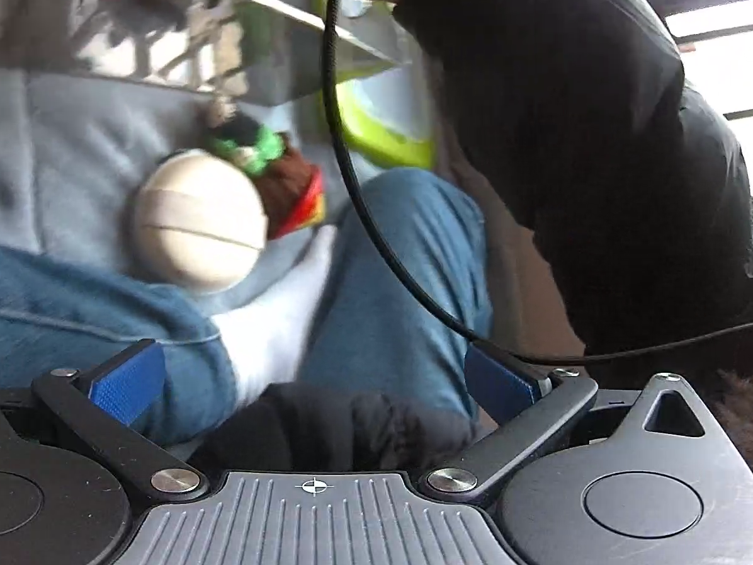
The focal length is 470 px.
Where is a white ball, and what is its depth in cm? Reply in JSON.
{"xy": [198, 213], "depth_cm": 30.1}
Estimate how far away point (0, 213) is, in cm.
23.3
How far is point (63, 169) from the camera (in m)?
0.268
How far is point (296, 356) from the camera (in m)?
0.372
